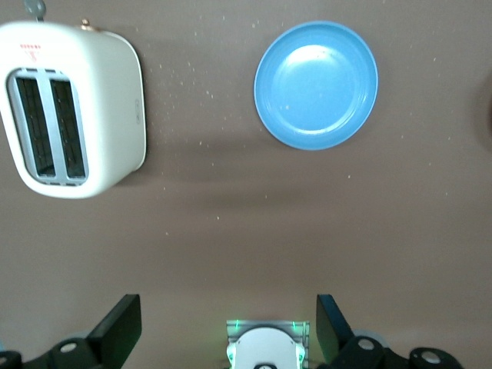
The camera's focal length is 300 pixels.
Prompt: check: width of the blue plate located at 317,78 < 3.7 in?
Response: No

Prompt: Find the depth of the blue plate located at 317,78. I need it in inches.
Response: The distance from the camera to the blue plate located at 317,78 is 19.3 in.

